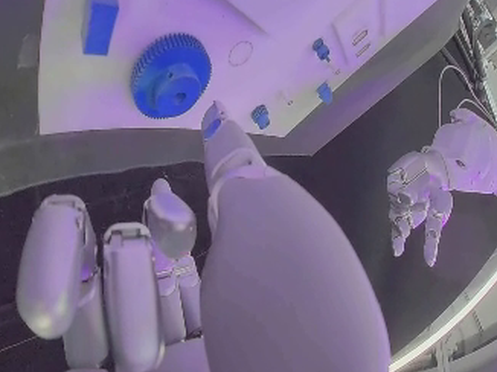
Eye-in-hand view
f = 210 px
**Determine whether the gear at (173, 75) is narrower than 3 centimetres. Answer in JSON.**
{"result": false}

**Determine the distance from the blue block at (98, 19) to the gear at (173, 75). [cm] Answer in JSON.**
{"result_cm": 6.2}

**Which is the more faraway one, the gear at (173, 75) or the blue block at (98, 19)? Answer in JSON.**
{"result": "gear"}

